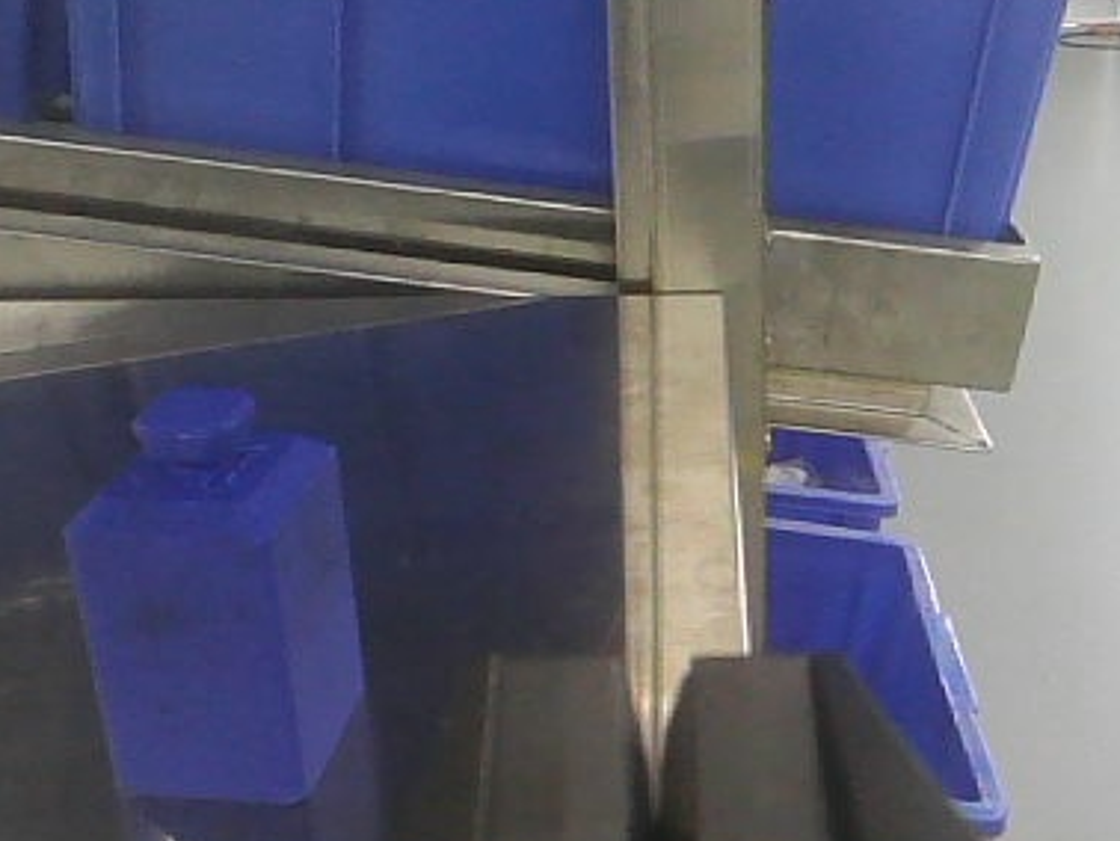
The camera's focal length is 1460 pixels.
### In the real world, how wide is the block at pixel (220, 599)?
5.8 cm.

### How long do you think the block at pixel (220, 599) is?
9.2 cm.

